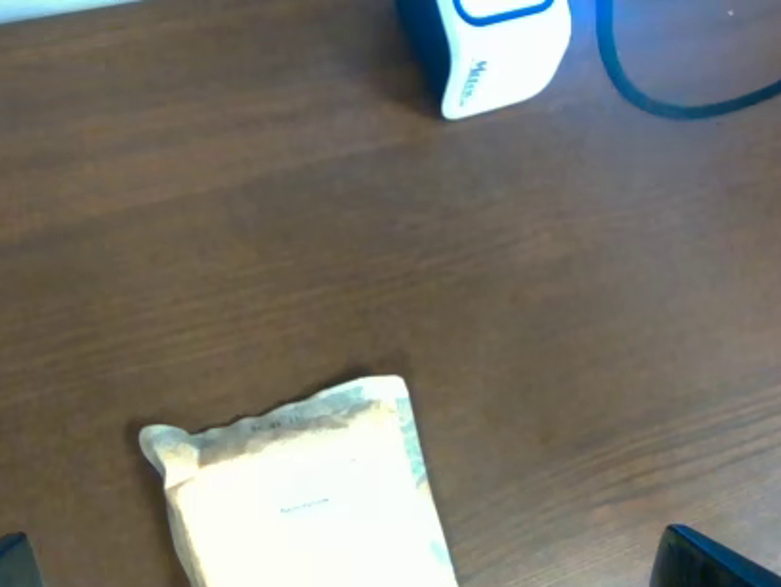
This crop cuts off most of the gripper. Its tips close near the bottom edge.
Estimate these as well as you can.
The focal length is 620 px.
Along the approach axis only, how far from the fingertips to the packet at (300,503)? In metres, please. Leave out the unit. 0.186
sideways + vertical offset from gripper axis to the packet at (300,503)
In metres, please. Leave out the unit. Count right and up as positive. (-0.026, -0.147)
